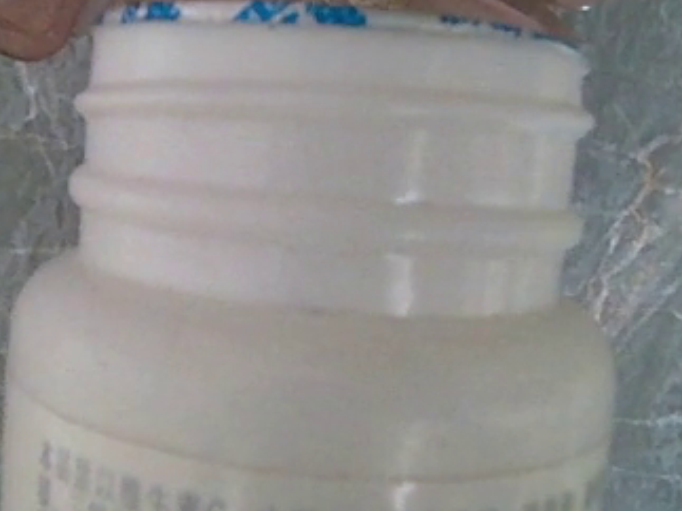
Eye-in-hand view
depth reading for the white bottle at [313, 355] ... 5.0cm
depth reading for the surface at [400, 368] ... 5.1cm
depth reading for the surface at [564, 309] ... 6.2cm
depth reading for the surface at [642, 47] ... 10.0cm
depth reading for the surface at [100, 150] ... 5.8cm
